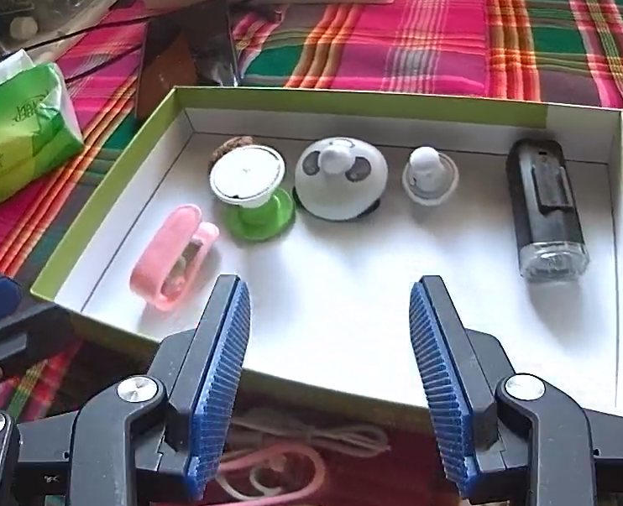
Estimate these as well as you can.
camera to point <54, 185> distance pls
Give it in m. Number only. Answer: 0.307
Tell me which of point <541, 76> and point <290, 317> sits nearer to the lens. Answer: point <290, 317>
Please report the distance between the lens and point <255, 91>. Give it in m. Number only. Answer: 0.260
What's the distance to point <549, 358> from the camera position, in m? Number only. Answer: 0.181
